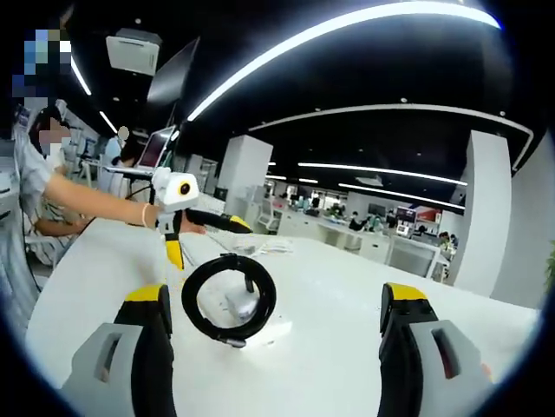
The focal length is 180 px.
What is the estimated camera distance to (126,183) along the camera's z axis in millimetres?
959

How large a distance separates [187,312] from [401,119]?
3488mm

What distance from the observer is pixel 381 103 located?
2122 mm

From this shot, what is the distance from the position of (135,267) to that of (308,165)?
5307mm

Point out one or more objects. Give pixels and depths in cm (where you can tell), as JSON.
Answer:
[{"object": "strip", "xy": [270, 331], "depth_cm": 23.0}, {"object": "coil", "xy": [229, 298]}, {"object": "charger", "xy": [244, 306], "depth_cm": 18.0}, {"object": "laptop", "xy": [143, 155], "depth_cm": 87.6}]

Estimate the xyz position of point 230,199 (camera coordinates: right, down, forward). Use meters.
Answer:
(-1.168, -0.220, 4.604)

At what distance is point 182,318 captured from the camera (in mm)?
206

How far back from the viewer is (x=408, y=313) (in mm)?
59

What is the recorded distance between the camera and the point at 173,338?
0.520 ft

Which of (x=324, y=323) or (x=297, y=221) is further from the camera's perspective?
(x=297, y=221)

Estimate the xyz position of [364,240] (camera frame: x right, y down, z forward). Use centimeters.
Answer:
(115.1, 41.8, 215.9)

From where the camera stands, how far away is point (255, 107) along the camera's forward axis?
352.5cm

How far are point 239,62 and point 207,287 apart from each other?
3047mm

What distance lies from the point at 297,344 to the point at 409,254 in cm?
138.5

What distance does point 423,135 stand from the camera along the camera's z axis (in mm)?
2328

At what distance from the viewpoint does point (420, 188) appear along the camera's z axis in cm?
414.3

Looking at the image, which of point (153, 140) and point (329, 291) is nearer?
point (329, 291)

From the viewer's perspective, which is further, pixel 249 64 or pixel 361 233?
pixel 361 233
